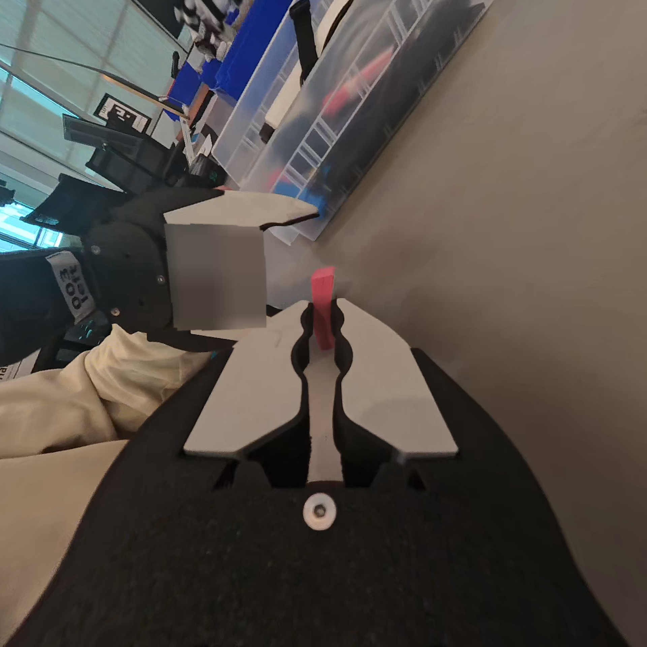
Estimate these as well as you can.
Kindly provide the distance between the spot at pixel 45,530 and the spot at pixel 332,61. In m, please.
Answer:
0.521 meters
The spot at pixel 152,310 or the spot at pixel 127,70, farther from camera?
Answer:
the spot at pixel 127,70
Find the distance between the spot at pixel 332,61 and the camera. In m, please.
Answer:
0.214 meters
